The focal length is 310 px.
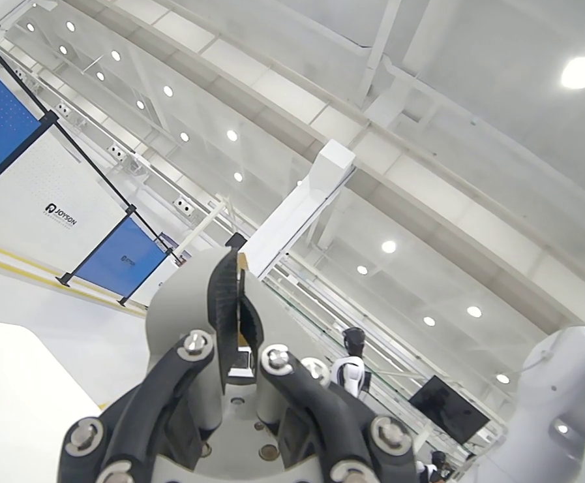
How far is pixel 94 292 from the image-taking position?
362.5 centimetres

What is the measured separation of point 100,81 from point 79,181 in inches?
204.65

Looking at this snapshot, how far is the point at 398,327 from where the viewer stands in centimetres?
627.4

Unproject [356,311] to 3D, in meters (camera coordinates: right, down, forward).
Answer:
(1.277, 1.405, 6.344)

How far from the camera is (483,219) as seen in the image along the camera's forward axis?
12.899ft

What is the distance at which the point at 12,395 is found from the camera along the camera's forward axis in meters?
0.38

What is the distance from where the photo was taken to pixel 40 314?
6.628ft

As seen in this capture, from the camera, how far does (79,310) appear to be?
106.98 inches

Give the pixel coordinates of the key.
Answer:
[242,257]

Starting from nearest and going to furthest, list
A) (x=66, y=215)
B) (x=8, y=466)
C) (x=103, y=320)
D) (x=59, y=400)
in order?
(x=8, y=466) < (x=59, y=400) < (x=66, y=215) < (x=103, y=320)

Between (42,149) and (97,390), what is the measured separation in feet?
5.92

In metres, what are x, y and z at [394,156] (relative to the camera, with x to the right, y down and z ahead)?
(1.225, -1.010, 4.072)

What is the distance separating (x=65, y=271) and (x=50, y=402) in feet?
10.93

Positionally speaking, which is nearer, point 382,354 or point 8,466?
point 8,466

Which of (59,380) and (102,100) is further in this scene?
(102,100)

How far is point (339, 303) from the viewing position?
6416 mm

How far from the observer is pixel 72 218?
2.74 m

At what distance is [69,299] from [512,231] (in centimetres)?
491.1
